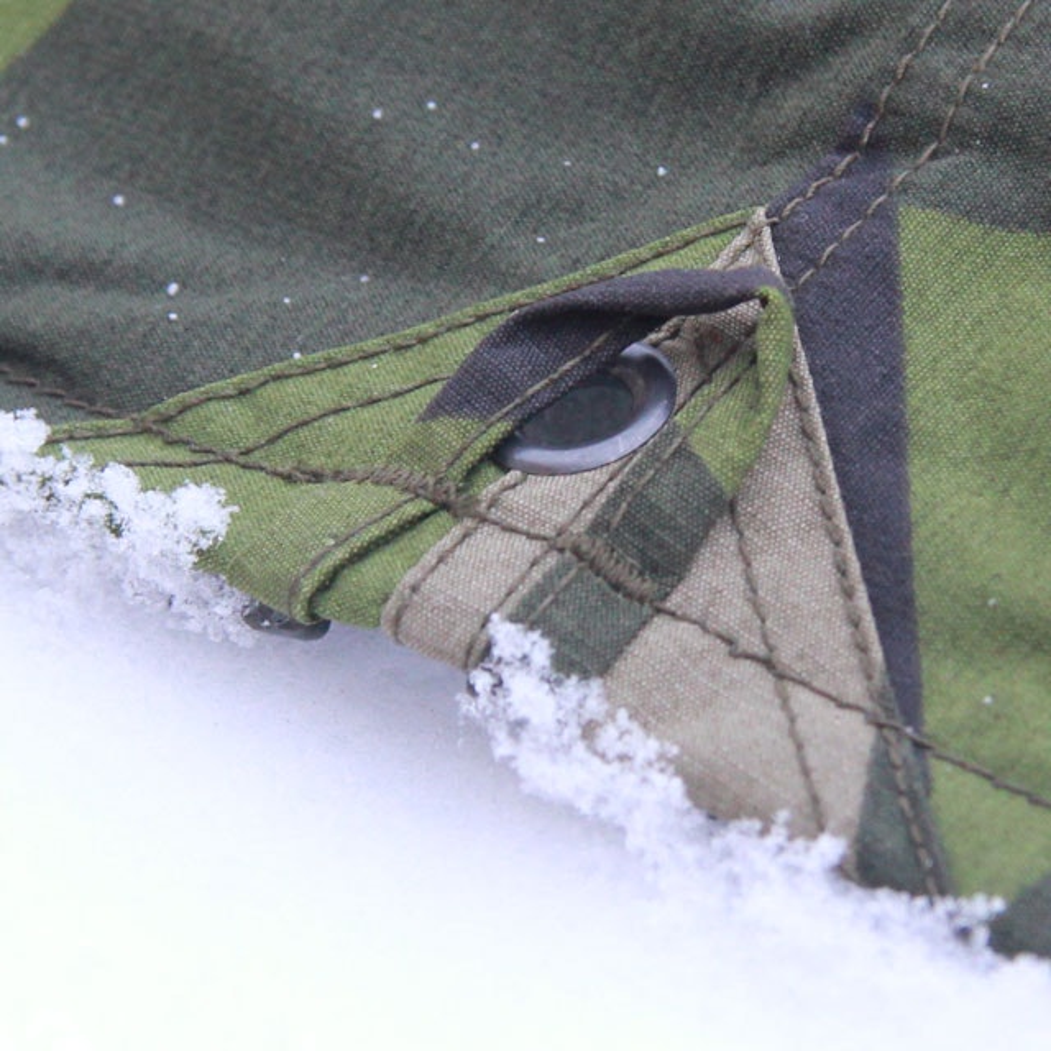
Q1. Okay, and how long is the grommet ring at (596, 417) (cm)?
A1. 2.0 cm

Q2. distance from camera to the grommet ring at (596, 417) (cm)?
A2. 20.4 cm

